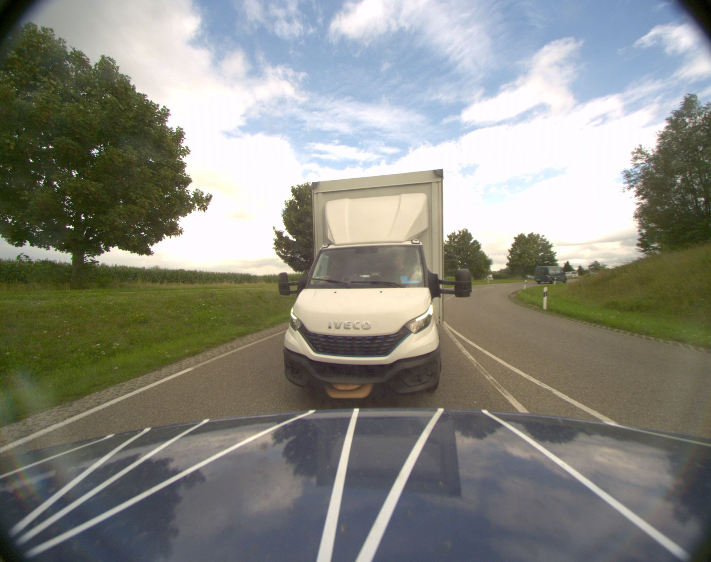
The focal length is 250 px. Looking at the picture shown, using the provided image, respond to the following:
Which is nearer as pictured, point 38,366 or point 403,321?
point 403,321

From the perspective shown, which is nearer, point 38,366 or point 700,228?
point 38,366

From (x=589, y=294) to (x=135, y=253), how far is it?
27448 mm

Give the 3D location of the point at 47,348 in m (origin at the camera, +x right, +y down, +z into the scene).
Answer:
(-6.33, 1.31, 5.11)

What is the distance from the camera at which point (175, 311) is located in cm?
814

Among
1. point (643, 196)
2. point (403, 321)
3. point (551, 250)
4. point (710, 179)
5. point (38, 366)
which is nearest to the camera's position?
point (403, 321)

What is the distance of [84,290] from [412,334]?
15.6m

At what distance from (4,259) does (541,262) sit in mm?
75674

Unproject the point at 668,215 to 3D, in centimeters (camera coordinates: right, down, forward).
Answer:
(2014, -439, 1616)

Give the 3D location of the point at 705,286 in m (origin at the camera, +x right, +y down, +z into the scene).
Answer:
(13.74, 0.11, 9.84)

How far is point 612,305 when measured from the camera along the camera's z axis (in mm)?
12235

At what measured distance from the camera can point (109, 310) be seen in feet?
22.1

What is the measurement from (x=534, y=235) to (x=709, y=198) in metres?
44.7

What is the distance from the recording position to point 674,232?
1663cm

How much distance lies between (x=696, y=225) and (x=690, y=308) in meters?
11.3

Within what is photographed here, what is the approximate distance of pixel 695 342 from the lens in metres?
6.50

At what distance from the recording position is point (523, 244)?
56.8 metres

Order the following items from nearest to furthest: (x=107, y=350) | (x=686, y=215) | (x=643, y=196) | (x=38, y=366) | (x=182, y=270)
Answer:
(x=38, y=366) → (x=107, y=350) → (x=686, y=215) → (x=643, y=196) → (x=182, y=270)

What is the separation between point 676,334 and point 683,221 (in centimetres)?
1508

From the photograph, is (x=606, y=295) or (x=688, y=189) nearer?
(x=606, y=295)

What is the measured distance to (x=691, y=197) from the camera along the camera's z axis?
1634 cm

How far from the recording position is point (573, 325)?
8815 mm

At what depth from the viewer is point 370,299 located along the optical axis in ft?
10.2
